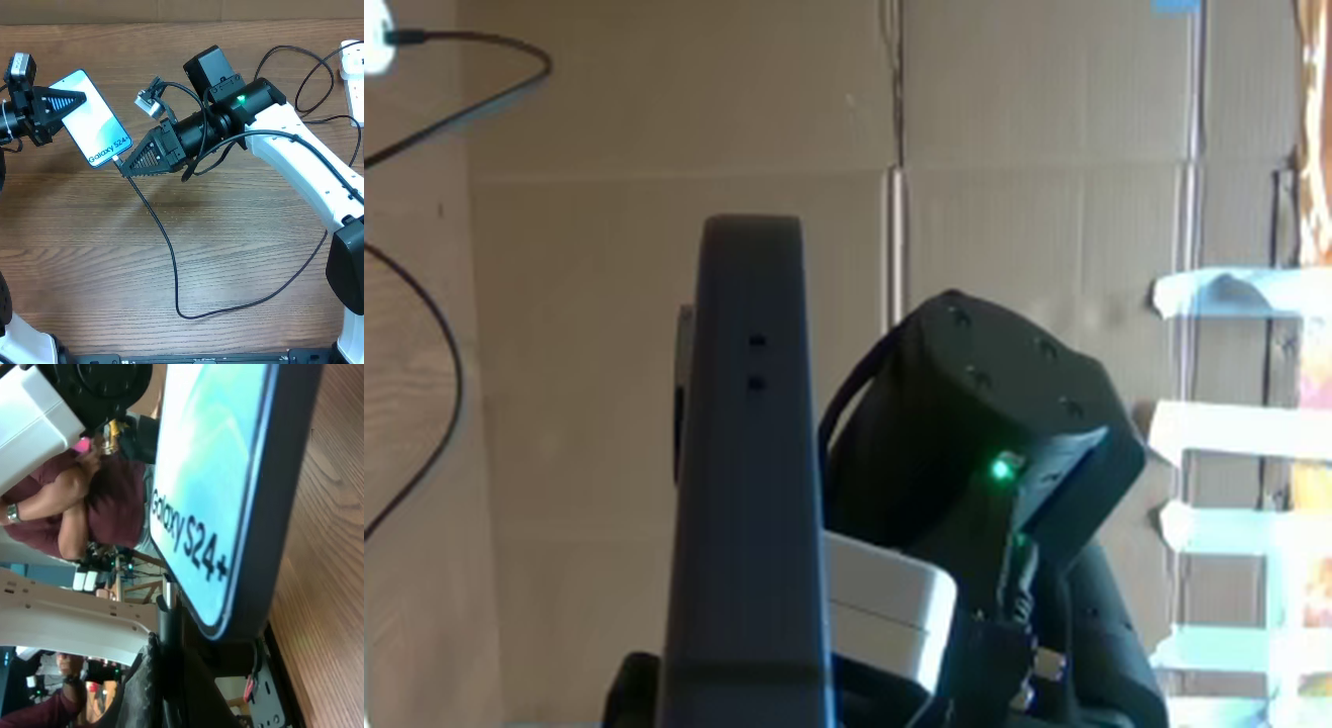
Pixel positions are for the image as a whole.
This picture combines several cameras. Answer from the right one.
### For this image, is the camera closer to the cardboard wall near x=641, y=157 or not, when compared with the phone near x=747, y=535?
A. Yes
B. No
B

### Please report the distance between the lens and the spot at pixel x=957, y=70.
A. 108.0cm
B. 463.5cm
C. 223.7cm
A

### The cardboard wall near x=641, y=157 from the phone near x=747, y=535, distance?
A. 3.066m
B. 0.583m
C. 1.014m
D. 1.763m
C

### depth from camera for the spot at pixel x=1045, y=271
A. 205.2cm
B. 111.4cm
B

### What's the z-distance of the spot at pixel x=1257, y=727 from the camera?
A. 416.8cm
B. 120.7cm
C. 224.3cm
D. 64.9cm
B

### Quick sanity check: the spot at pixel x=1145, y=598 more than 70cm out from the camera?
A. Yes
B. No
A

